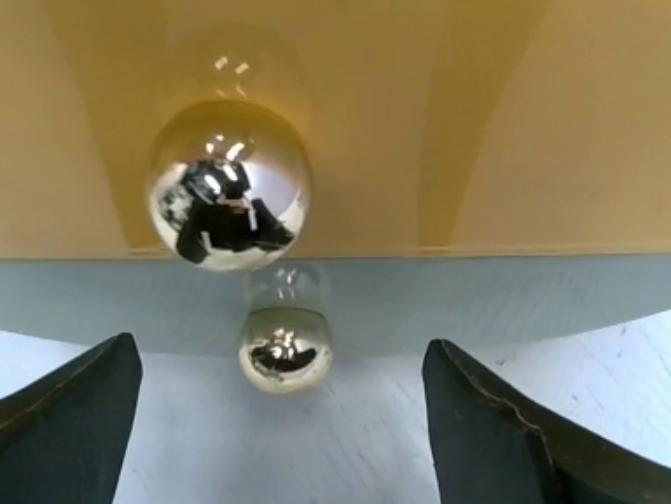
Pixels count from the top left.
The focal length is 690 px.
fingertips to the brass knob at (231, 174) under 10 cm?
Yep
